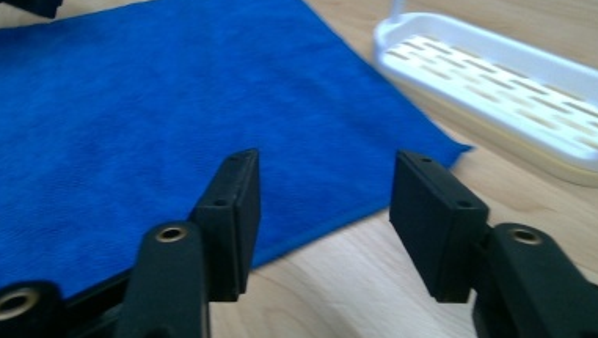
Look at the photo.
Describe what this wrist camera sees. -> A blue cloth lies spread on a light wooden surface, with a white slotted rack on a cream-coloured base at the upper right. The two black fingers of a gripper reach in from the bottom of the view, held apart. A bit of a dark object also shows at the top left corner.
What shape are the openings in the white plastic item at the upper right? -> Long, narrow slots
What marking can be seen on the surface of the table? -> The table has a light wood-grain pattern.
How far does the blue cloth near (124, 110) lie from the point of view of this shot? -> 223 millimeters.
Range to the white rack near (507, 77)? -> 212 millimeters.
